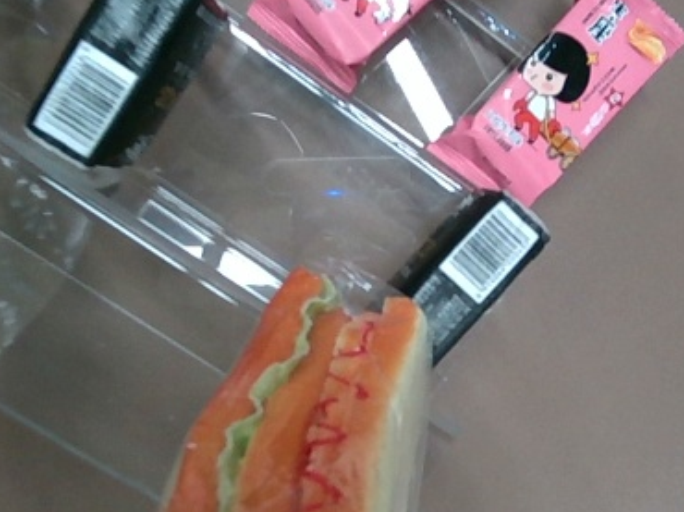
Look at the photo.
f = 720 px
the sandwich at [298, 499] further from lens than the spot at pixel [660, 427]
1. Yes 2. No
2
